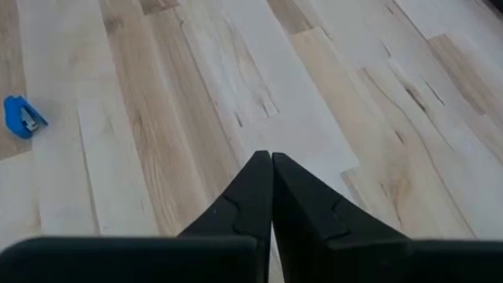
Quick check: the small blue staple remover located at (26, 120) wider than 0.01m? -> yep
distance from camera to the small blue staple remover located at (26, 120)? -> It's roughly 0.312m from the lens.
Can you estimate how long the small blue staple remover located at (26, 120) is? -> About 0.037m, I think.
